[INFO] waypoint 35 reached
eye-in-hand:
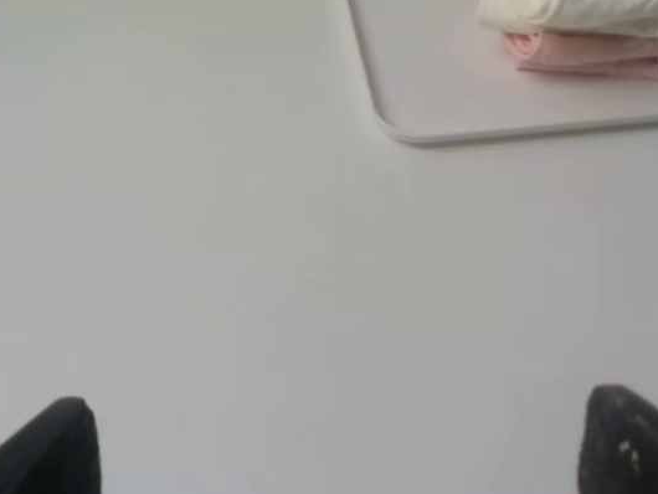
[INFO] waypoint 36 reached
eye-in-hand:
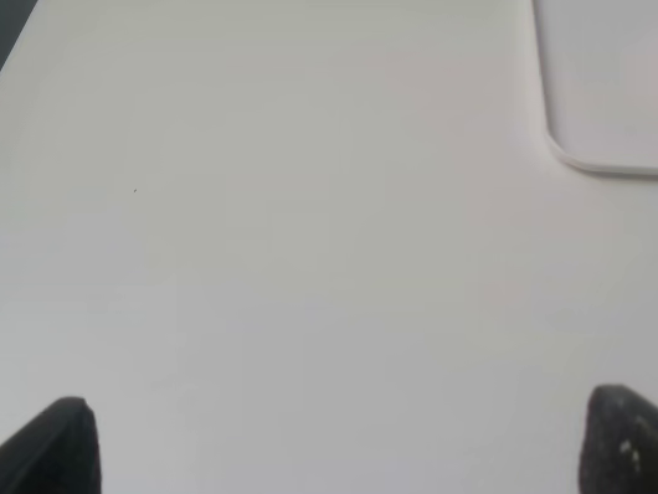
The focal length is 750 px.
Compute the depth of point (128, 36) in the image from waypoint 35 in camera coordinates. 0.579 metres.
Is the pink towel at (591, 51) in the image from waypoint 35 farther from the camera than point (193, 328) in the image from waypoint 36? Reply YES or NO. YES.
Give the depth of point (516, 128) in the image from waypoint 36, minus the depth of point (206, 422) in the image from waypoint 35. 0.145 metres.
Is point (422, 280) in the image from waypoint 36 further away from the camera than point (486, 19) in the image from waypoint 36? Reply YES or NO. NO.
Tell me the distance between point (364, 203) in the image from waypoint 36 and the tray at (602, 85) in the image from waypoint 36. 0.214 metres.
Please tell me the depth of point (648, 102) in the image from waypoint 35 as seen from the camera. 0.565 metres.
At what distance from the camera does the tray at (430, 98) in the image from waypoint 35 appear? 0.552 metres.
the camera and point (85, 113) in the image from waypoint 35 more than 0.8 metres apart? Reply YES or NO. NO.
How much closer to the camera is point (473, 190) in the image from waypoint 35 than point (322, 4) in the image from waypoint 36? 0.117 metres.
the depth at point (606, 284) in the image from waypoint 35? 0.458 metres.
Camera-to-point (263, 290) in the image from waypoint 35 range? 0.440 metres.
